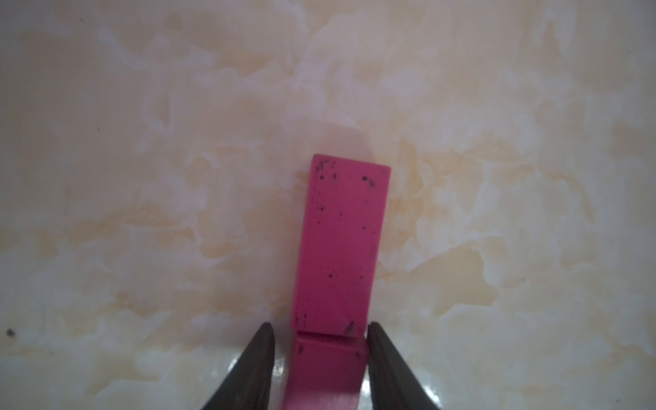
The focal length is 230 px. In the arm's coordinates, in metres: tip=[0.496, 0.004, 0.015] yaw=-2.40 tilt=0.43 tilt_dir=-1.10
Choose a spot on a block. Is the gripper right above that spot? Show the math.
Block: pixel (344, 302)
Where the gripper would land: (321, 333)
Offset right in the image: about 0.006 m
Offset up in the image: about 0.020 m
Image right, in the arm's axes = (cos(yaw), sin(yaw)) = (cos(-2.40), sin(-2.40)) = (-0.737, -0.675)
Image up, in the arm's axes = (-sin(yaw), cos(yaw)) = (0.675, -0.737)
Move = offset right * image right + offset up * image up = 0.006 * (-0.737, -0.675) + 0.020 * (0.675, -0.737) = (0.009, -0.019) m
Target = tip + move = (0.496, 0.004) + (0.009, -0.019) = (0.505, -0.015) m
Length of the move = sqrt(0.009^2 + (-0.019)^2) = 0.021 m
Lined up (within 0.02 m)? 0.021 >= 0.02, so no
